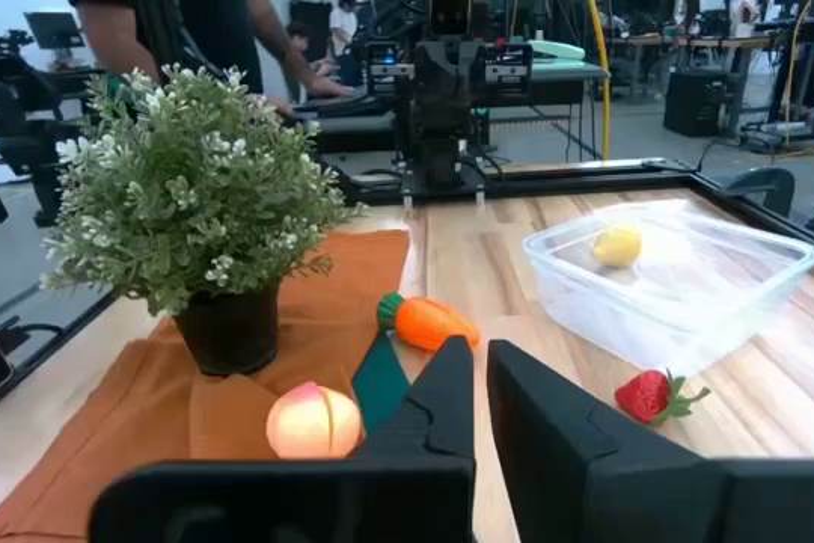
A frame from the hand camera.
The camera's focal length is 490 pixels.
1. Which way must the lemon move to reach the orange toy carrot, left or right?
left
2. Which horizontal direction does the red strawberry at (x=651, y=400) take toward the orange toy carrot in this image, right or left?
left
3. Which way does the red strawberry at (x=651, y=400) need to move relative to the camera to reach the lemon, farther or closer?
farther
4. Picture-wise, is the red strawberry at (x=651, y=400) up or down from the lemon?
down
